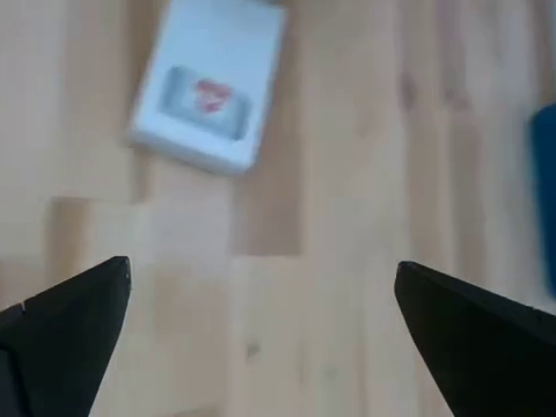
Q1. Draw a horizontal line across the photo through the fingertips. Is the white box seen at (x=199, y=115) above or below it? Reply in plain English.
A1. In the photo, the white box seen at (x=199, y=115) is above the fingertips.

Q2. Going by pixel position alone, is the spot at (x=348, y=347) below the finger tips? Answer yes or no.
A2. Yes.

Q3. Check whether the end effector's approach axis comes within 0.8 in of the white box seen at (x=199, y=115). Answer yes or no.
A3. no

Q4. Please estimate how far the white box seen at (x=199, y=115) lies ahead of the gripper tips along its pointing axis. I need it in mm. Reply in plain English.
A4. Only counting the approach direction, the white box seen at (x=199, y=115) is forward of the fingertip plane by 84 mm.

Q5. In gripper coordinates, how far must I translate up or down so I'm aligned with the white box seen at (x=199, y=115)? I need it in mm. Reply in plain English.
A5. The up/down move of the end effector in its own frame that lines it up with the white box seen at (x=199, y=115) is 36 mm up.

